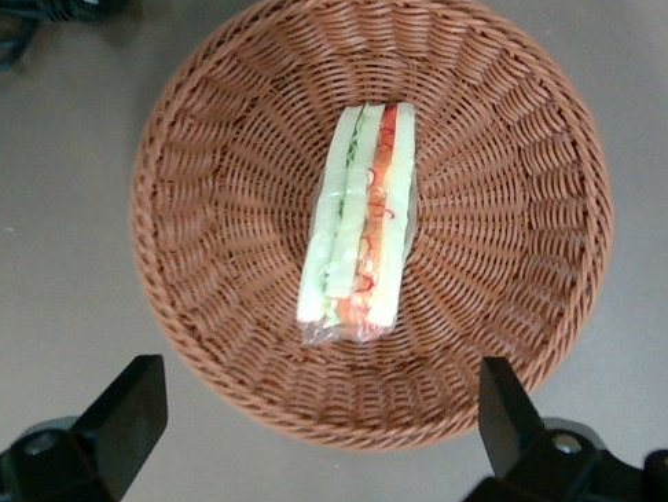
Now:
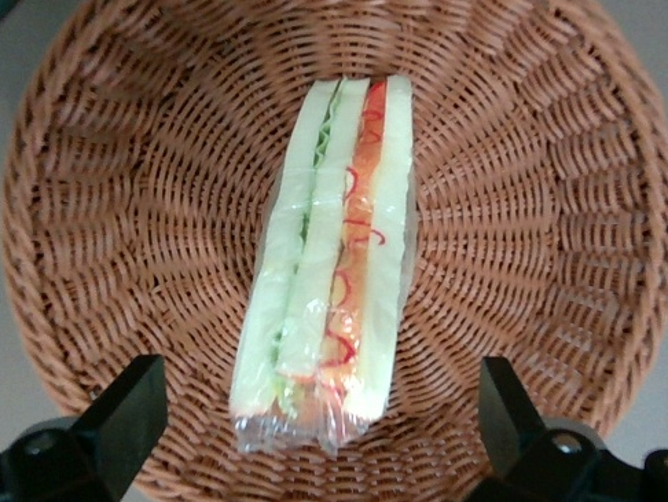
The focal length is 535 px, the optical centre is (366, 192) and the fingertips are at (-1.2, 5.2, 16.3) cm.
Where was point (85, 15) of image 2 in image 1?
[190, 67]
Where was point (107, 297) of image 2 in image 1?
[198, 264]
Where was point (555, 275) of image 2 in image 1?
[527, 248]
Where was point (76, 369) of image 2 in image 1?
[180, 313]
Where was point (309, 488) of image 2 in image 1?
[344, 404]
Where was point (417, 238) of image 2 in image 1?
[419, 218]
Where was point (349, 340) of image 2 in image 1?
[370, 277]
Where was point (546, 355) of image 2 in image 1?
[519, 307]
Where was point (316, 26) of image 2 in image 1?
[346, 66]
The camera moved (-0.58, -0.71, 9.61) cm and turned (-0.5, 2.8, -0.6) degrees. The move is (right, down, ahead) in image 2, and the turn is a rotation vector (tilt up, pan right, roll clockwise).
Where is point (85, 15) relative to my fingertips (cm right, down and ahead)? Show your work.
Match in image 1: (190, 67)
Lens distortion: small
With the camera's turn undone = (190, 67) rotated by (0.5, -2.8, 0.6) degrees = (161, 58)
Parallax in x = 161 - 85 = 76 px
Pixels from centre = 161 - 366 = -205 px
Depth = (focal length * move right - pixels from centre * move ahead) / parallax = (535 * (-0.58) - (-205) * 9.61) / 76 = (-310.3 - (-1970.05)) / 76 = 1659.75 / 76 = 21.8 cm
Right of the camera ~ -11.6 cm
Down from the camera ~ -7.3 cm
From the fingertips = (right, down, depth) - fingertips = (-11.6, -7.3, 21.8) - (-1.2, 5.2, 16.3) = (-10.4, -12.5, 5.5) cm
Between the fingers? no
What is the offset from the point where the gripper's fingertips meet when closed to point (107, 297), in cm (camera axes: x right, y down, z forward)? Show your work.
Match in image 1: (198, 264)
Lens distortion: small
With the camera's turn undone = (198, 264) rotated by (0.5, -2.8, 0.6) degrees = (168, 258)
Parallax in x = 168 - 107 = 61 px
Pixels from centre = 168 - 366 = -198 px
Depth = (focal length * move right - pixels from centre * move ahead) / parallax = (535 * (-0.58) - (-198) * 9.61) / 61 = (-310.3 - (-1902.78)) / 61 = 1592.48 / 61 = 26.1 cm
Right of the camera = (x - centre x) * depth / focal length = (107 - 366) * 26.1 / 535 = -12.6 cm
Down from the camera = (y - centre y) * depth / focal length = (297 - 192) * 26.1 / 535 = 5.1 cm
From the fingertips = (right, down, depth) - fingertips = (-12.6, 5.1, 26.1) - (-1.2, 5.2, 16.3) = (-11.4, -0.1, 9.8) cm
Between the fingers? no
